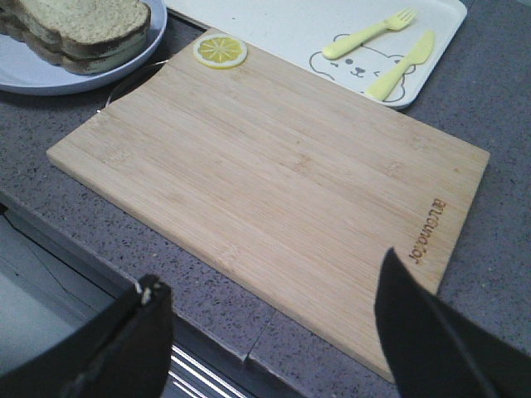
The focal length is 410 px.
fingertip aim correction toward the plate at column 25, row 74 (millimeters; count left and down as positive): [+254, -33]
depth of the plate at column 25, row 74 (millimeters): 431
